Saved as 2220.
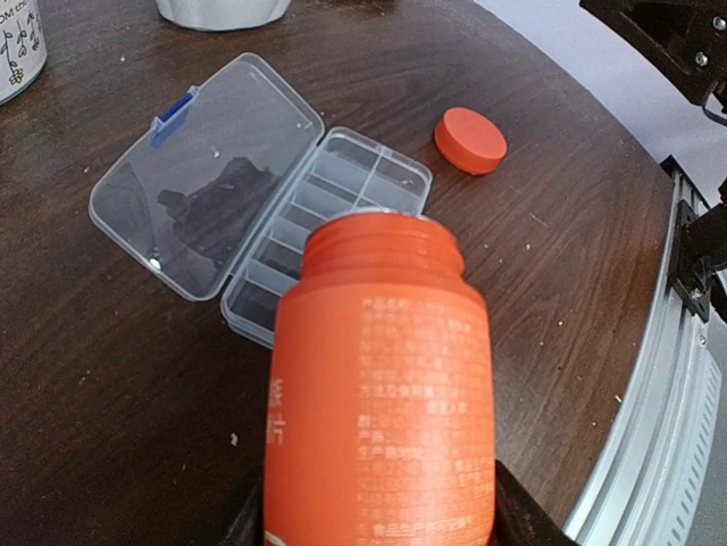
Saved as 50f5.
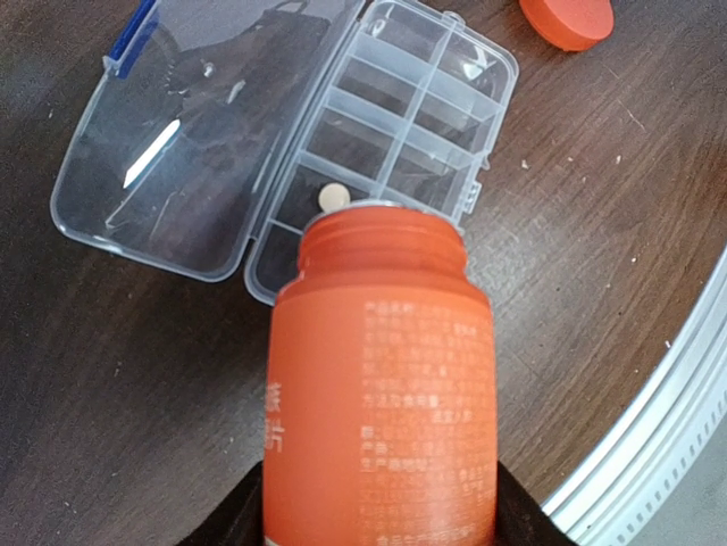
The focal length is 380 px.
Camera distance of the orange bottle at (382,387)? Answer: Roughly 2.5 in.
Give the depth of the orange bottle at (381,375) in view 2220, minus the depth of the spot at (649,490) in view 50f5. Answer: -5.4 in.
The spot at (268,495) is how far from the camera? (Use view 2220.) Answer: Roughly 2.6 in.
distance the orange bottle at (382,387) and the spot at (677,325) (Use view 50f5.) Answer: Roughly 9.1 in.
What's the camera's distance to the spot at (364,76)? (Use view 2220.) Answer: Roughly 10.6 in.
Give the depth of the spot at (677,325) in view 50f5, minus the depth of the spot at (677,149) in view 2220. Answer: -10.0 in.
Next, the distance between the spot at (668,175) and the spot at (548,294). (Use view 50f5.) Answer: Roughly 4.7 in.
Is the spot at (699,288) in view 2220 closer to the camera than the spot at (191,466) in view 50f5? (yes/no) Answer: No.
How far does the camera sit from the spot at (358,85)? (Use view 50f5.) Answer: Roughly 5.2 in.
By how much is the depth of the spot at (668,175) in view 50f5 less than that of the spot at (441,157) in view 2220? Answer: 2.9 in.
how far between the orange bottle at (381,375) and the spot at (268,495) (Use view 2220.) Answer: Roughly 1.3 in.
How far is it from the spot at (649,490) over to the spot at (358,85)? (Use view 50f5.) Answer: Roughly 12.4 in.
